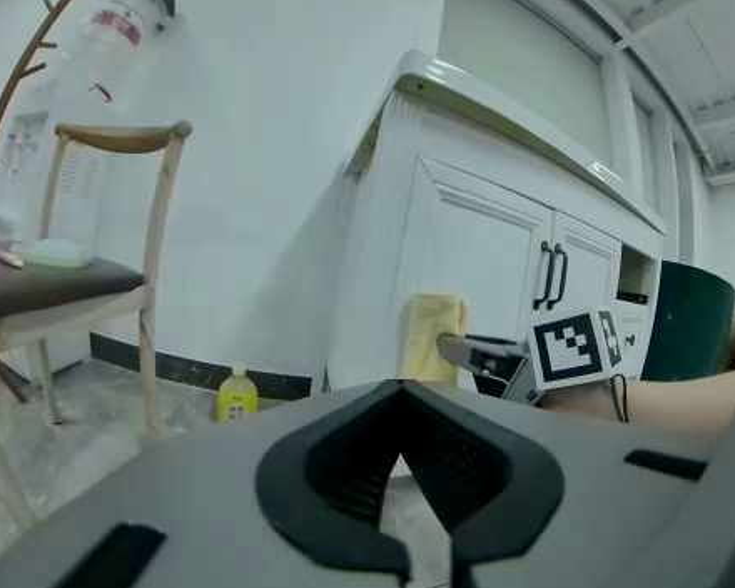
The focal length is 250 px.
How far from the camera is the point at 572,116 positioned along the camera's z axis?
106.2 centimetres

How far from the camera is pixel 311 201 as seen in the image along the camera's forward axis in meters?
0.751

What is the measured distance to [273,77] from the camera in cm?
65.0

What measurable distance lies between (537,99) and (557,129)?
4.053ft

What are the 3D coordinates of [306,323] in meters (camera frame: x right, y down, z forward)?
(-0.195, 0.095, 0.810)

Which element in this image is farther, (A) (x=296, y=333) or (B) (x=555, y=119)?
(B) (x=555, y=119)

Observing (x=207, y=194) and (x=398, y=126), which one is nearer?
(x=398, y=126)

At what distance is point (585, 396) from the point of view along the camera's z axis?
18.4 cm

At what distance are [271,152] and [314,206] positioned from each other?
22.5 cm

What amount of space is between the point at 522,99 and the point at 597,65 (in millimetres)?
1377

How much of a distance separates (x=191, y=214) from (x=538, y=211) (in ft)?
3.031

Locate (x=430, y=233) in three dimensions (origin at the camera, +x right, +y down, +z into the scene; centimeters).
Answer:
(8.6, -8.3, 33.1)

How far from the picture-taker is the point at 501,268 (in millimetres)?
371

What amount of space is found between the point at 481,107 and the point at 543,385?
1.206ft

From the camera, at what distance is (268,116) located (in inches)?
26.58

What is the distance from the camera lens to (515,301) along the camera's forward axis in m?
0.386

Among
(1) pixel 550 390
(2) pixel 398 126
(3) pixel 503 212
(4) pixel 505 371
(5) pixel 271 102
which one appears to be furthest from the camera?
(5) pixel 271 102

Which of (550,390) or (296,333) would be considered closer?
(550,390)

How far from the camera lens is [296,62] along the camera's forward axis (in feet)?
2.135

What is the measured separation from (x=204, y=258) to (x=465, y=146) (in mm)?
779

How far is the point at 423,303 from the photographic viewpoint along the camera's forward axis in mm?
324

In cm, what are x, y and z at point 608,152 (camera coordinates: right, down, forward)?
(178.9, -99.3, 118.6)

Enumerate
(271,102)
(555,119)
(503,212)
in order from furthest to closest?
1. (555,119)
2. (271,102)
3. (503,212)
